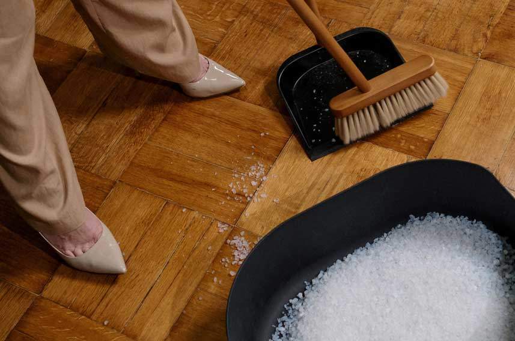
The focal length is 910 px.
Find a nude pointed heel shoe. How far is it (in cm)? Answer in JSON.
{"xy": [98, 256], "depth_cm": 155.1}
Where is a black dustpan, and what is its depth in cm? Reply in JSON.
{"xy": [330, 81], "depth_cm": 167.3}
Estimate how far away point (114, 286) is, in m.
1.56
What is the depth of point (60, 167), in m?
1.48
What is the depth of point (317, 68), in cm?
168.8
